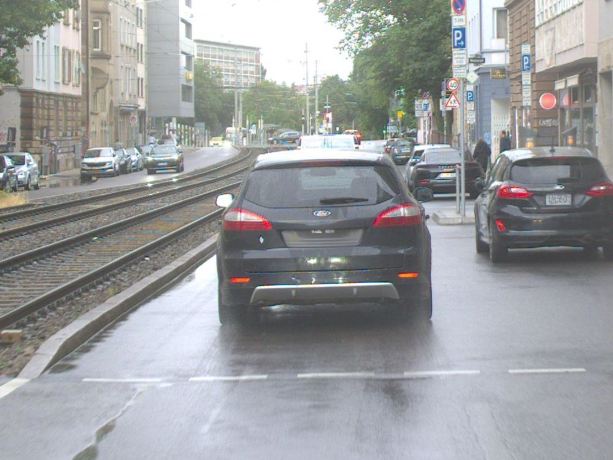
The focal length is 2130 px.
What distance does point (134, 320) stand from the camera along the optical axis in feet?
56.1

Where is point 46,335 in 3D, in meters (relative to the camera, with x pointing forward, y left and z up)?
(16.95, 2.06, -0.83)

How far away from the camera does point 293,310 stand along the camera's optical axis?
16.9m

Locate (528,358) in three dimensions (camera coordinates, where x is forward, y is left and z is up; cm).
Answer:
(1466, -152, -88)

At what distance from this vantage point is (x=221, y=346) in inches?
628

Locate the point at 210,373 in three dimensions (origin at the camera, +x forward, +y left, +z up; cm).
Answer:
(1405, 63, -94)

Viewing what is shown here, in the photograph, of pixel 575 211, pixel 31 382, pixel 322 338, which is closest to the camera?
pixel 31 382

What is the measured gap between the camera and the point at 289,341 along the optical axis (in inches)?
647

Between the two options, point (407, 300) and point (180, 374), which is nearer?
point (180, 374)

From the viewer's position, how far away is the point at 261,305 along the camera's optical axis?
55.2 feet

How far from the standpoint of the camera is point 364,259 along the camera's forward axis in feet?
54.9

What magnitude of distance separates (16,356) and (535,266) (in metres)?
11.1

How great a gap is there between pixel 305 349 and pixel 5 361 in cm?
255

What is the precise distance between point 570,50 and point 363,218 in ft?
141

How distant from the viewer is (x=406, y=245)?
16787mm

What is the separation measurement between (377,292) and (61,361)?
3.03m

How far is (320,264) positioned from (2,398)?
15.4ft

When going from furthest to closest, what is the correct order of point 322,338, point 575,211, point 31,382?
point 575,211
point 322,338
point 31,382

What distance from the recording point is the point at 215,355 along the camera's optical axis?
15.6 metres

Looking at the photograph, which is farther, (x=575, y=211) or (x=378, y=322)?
(x=575, y=211)

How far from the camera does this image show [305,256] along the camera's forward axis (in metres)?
16.9

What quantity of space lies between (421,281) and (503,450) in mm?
6409
